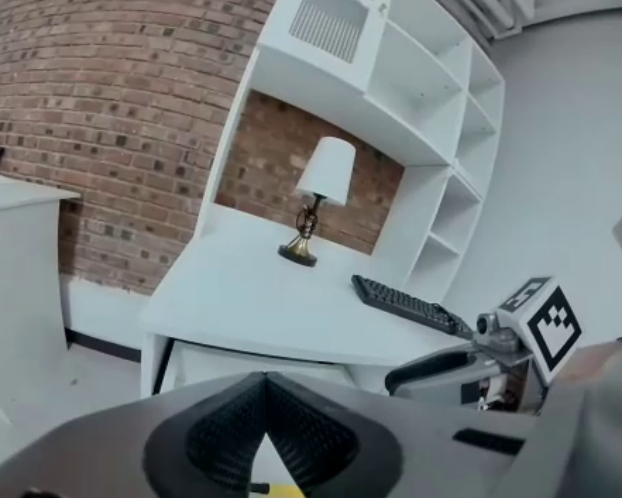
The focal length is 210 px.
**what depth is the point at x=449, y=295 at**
It's roughly 117 centimetres from the lens.

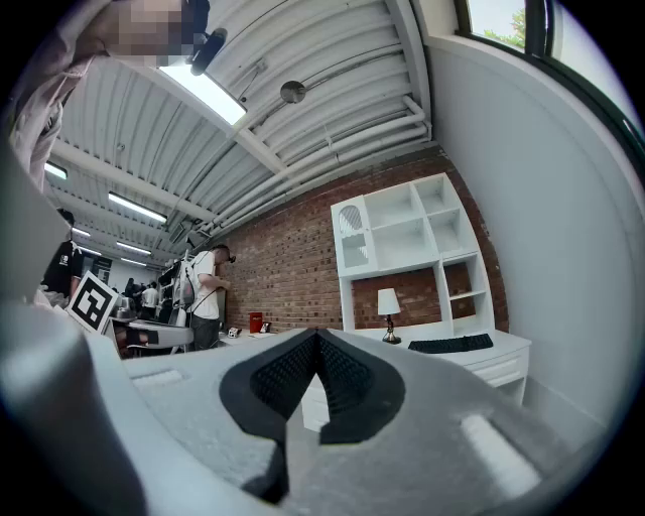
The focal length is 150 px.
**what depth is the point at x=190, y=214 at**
It's roughly 241 centimetres from the lens.

